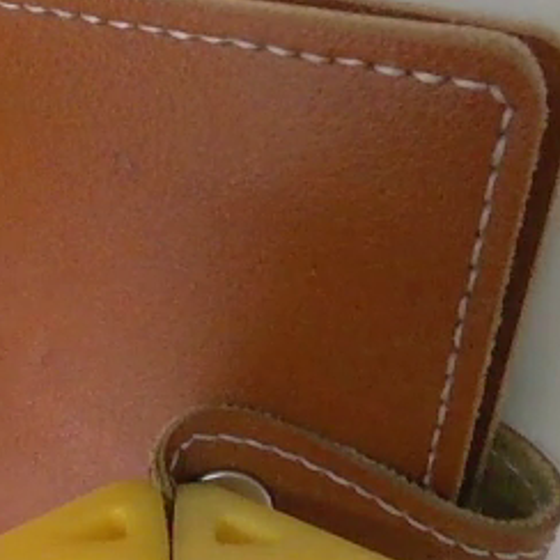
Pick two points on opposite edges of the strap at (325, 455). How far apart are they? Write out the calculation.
True size ≈ 3.5 cm
Edges: (195, 411), (554, 533)
Size in the image = sqrt((554 - 195)^2 + (533 - 411)^2) = 379 px
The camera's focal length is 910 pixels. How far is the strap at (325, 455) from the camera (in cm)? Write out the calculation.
Distance from the camera = focal length * true size / size in the image = 910 * 3.5 / 379 = 8.4 cm
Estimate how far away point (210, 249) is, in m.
0.087
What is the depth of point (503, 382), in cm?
8.2
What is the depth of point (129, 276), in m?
0.093
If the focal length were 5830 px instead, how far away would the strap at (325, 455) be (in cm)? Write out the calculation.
Distance from the camera = focal length * true size / size in the image = 5830 * 3.5 / 379 = 53.8 cm
